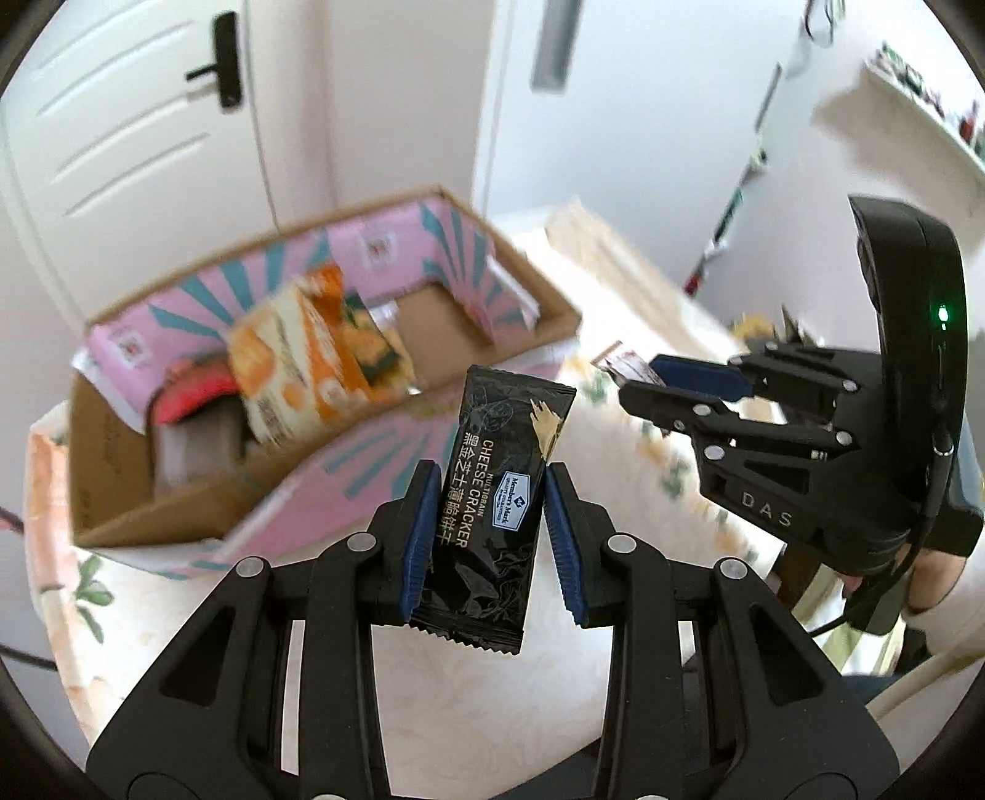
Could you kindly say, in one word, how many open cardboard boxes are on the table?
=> One
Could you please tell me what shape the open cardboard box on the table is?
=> Rectangular
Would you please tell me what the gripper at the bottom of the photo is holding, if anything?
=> A black cheese cracker packet
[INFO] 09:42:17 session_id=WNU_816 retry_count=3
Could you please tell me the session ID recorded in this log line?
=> The session ID is WNU_816.
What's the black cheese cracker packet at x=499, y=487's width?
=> about 0.031 m
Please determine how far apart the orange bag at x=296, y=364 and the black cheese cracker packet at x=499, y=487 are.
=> about 0.130 m
